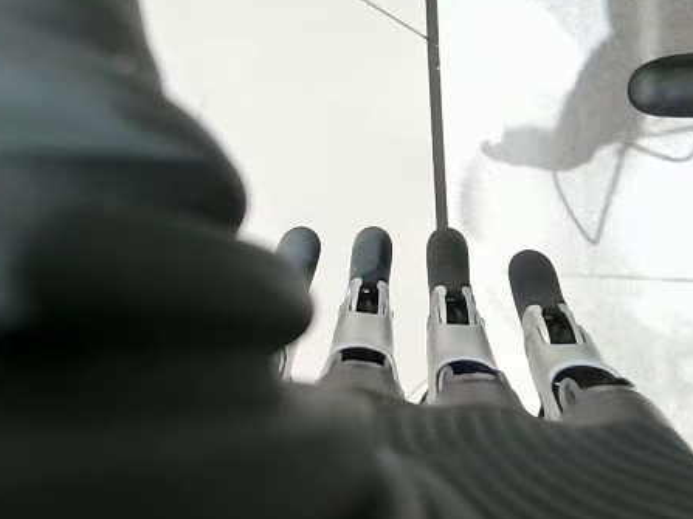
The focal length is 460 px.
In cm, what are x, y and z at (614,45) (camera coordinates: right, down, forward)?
(32.0, -25.5, 52.4)

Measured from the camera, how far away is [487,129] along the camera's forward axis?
61.0 cm

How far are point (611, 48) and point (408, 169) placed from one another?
0.936 ft

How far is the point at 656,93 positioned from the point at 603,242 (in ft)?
0.584

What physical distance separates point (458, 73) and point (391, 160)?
22.4cm

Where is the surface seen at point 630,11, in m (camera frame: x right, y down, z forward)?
(0.333, -0.291, 0.512)

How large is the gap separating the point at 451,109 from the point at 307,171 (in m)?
0.345

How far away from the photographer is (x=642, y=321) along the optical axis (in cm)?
54.3

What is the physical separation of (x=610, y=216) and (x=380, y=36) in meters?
0.348

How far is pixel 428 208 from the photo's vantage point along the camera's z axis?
58.1 centimetres

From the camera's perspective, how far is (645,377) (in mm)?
548

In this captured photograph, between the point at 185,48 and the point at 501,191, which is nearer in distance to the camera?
the point at 185,48

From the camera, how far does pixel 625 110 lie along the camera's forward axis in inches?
20.74

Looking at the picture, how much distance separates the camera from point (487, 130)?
0.610 meters

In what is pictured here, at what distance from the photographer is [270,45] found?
327 mm

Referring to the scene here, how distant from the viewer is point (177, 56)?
0.261 metres

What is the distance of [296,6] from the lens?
0.351 m

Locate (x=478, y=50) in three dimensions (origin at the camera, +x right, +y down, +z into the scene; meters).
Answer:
(0.179, -0.284, 0.603)

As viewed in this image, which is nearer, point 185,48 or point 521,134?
point 185,48

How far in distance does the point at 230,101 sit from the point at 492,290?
0.458 m

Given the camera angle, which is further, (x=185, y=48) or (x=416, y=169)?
(x=416, y=169)
